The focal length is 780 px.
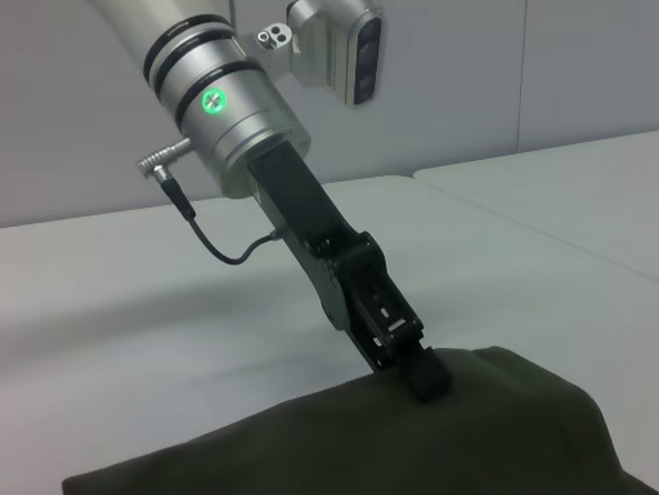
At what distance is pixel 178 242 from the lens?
30.70 inches

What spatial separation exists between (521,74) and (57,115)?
601 mm

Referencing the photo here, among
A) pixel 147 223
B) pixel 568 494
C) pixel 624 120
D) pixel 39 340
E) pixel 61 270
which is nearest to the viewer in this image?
pixel 568 494

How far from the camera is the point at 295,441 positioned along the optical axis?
0.408 meters

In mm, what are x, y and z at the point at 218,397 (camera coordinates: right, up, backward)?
(-69, -93, -485)

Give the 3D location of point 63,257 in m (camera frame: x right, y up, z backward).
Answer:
(-0.251, -0.009, -0.749)

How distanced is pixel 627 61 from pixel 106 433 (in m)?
0.954

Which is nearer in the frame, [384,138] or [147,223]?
[147,223]

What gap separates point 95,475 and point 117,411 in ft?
0.289

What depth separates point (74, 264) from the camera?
72.9cm

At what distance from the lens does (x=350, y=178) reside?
1.002 meters

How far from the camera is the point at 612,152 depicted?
1069 mm

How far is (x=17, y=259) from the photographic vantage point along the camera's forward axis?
745 millimetres

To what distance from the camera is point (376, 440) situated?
0.406 metres

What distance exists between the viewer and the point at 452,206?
0.860 metres

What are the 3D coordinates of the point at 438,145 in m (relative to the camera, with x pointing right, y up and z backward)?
(0.146, 0.137, -1.044)

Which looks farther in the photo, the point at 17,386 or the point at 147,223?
the point at 147,223

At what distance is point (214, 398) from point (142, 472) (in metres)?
0.099

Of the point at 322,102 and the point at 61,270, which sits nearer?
the point at 61,270

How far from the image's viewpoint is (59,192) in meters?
0.863

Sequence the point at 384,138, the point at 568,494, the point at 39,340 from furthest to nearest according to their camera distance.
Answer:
the point at 384,138 > the point at 39,340 > the point at 568,494

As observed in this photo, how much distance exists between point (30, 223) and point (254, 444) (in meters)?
0.546

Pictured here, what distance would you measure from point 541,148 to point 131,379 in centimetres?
77.9
